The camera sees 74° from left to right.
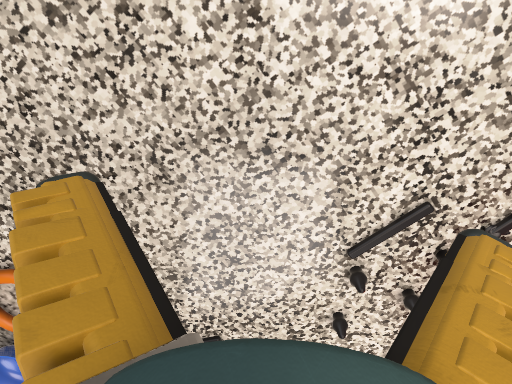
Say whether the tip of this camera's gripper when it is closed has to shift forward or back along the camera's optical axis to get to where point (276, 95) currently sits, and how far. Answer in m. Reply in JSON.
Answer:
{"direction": "forward", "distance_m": 0.149}

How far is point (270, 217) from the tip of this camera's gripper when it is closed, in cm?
20.8

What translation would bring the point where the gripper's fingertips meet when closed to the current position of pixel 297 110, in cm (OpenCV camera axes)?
(2.6, -8.1, 15.4)

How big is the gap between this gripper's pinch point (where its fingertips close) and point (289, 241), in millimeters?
226

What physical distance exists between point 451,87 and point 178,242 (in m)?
0.28

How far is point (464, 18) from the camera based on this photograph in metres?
0.23

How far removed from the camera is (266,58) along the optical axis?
0.828ft

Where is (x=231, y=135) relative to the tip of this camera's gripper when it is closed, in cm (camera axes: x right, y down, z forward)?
(-2.7, -6.3, 16.7)

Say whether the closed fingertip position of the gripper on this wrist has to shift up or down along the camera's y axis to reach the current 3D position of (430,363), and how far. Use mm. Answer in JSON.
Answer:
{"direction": "down", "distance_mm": 17}

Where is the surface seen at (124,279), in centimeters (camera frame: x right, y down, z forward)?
(-2.7, 1.8, 7.1)

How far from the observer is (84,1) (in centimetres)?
23.9

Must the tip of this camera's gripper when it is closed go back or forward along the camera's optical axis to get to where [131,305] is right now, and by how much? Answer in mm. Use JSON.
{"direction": "back", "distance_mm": 51}

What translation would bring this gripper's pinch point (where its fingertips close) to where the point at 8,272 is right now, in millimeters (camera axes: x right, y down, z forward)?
(-273, 71, 248)

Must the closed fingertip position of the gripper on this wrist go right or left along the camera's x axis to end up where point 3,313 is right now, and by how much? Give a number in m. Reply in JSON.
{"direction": "left", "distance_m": 0.307}

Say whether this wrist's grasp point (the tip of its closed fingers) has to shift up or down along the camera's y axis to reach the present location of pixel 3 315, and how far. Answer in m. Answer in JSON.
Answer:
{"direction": "down", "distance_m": 0.131}

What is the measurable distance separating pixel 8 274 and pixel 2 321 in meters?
0.08

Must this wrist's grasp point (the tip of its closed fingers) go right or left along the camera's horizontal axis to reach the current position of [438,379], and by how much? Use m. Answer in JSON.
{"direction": "right", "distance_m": 0.026}

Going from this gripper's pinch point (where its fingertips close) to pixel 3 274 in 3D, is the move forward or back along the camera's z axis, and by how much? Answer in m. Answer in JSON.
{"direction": "forward", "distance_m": 0.247}

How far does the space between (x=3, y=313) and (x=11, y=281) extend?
2.92 inches

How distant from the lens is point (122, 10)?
0.24 metres
